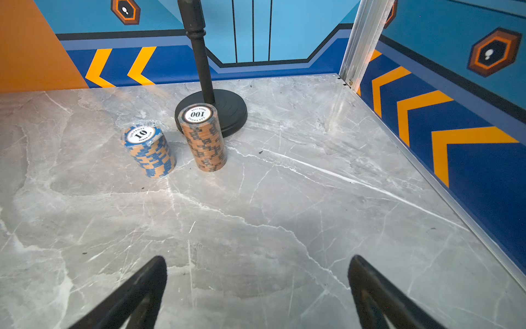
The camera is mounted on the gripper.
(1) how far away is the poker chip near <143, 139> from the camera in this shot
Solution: Approx. 19.1 centimeters.
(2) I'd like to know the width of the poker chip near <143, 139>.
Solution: Approx. 3.8 centimeters.
